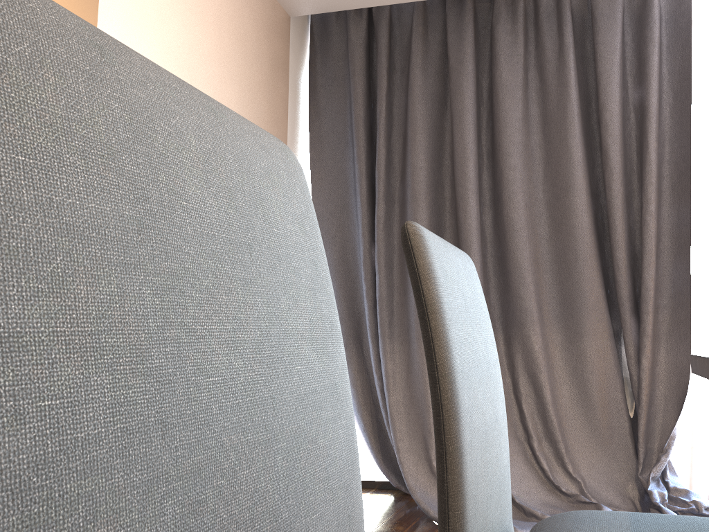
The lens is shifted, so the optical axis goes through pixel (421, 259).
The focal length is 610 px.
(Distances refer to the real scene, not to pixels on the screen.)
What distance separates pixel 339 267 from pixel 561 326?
1219 millimetres

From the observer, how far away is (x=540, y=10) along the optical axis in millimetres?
3214

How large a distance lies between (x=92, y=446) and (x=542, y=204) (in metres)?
3.01

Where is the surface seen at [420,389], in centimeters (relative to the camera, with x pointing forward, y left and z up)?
(293, 0, -62)

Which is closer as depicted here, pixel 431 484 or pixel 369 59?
pixel 431 484

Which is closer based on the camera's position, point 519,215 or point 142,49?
point 142,49

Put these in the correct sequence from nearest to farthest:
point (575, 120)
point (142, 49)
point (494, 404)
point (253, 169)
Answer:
point (253, 169) < point (494, 404) < point (142, 49) < point (575, 120)

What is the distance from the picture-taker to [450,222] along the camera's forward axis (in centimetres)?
320

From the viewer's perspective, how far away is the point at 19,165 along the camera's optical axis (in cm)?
24

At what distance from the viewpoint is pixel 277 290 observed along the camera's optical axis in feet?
1.34

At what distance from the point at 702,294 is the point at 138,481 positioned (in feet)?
10.4

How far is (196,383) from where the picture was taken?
1.01 ft

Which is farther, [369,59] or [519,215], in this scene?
[369,59]

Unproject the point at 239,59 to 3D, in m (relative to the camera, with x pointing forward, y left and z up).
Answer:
(2.68, 0.80, 0.88)

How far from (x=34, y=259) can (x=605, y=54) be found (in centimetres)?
320

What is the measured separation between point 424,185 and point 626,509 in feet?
5.96

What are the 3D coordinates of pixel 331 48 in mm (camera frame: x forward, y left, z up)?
(3485, 511, 1211)

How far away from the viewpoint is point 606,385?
2.95m

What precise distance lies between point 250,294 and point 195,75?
2.24m

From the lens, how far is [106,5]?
6.17ft

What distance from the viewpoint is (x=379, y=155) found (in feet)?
10.6

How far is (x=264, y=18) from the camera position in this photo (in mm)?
2931

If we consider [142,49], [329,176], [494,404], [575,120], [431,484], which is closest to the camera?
[494,404]
